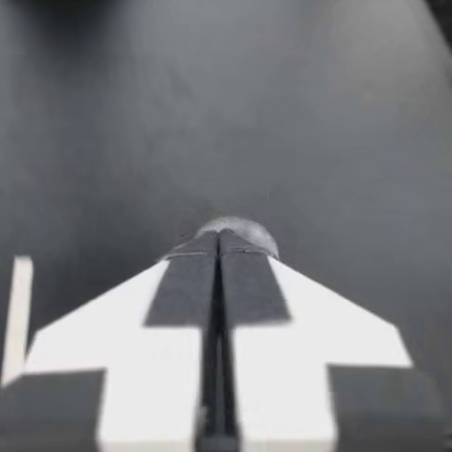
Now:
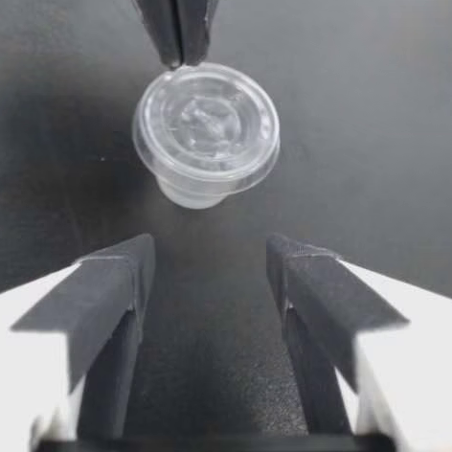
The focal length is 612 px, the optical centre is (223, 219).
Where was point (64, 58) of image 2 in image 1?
[141, 220]
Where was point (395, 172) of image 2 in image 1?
[357, 281]
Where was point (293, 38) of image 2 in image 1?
[286, 197]
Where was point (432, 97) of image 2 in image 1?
[381, 230]
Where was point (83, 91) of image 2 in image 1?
[154, 240]
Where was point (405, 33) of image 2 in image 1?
[361, 187]
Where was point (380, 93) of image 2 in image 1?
[345, 229]
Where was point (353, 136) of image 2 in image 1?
[328, 259]
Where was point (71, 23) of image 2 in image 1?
[144, 197]
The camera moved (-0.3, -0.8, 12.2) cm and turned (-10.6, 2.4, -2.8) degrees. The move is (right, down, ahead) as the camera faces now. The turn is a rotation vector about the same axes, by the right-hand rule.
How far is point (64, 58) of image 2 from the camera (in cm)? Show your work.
Same point in image 1: (141, 220)
Lens distortion: small
Corrected for the turn = (141, 220) rotated by (10.6, -2.4, 2.8) degrees = (116, 100)
Disparity in x = 116 - 64 = 52 px
Pixels from centre = 116 - 223 = -107 px
Depth = (focal length * move right - pixels from centre * move ahead) / disparity = (612 * (-0.3) - (-107) * 12.2) / 52 = (-183.6 - (-1305.4)) / 52 = 1121.8 / 52 = 21.6 cm
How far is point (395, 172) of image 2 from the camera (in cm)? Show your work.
Same point in image 1: (357, 281)
Lens distortion: small
Corrected for the turn = (357, 281) rotated by (10.6, -2.4, 2.8) degrees = (330, 173)
Disparity in x = 330 - 395 = -65 px
Pixels from centre = 330 - 223 = 107 px
Depth = (focal length * move right - pixels from centre * move ahead) / disparity = (612 * (-0.3) - 107 * 12.2) / (-65) = (-183.6 - 1305.4) / (-65) = -1489 / (-65) = 22.9 cm
